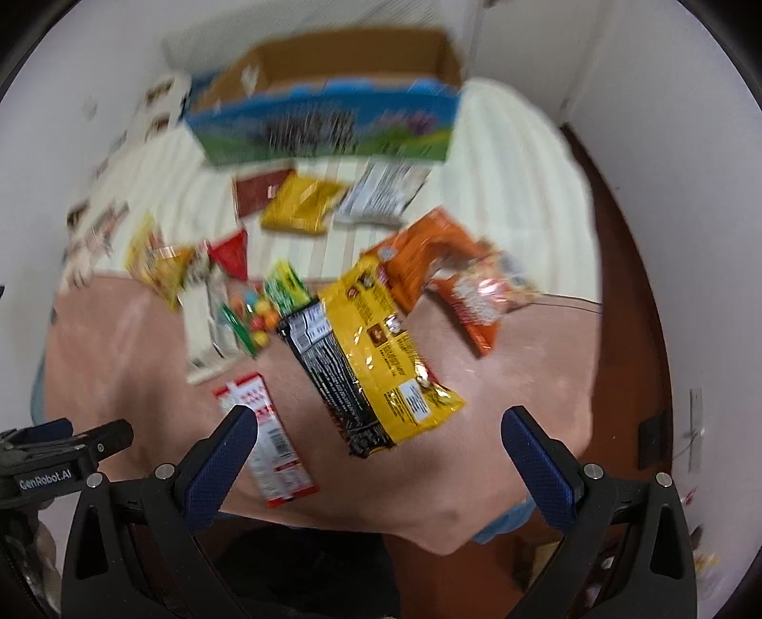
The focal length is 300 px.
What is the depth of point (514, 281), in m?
0.282
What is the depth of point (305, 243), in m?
0.313
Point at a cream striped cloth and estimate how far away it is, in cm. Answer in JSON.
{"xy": [500, 157], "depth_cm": 32.9}
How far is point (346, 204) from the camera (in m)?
0.310
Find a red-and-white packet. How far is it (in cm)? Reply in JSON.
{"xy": [269, 438], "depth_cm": 27.6}
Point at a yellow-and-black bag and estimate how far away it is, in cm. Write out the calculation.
Pixel: (372, 353)
Opposite edges: (323, 289), (412, 437)
Apparent size = √((412 - 323)² + (437 - 289)²) = 173 px
True size ≈ 16.5 cm
Distance = focal length · true size / apparent size = 300 · 16.5 / 173 = 28.6 cm
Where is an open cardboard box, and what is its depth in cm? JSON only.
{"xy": [343, 95], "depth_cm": 23.7}
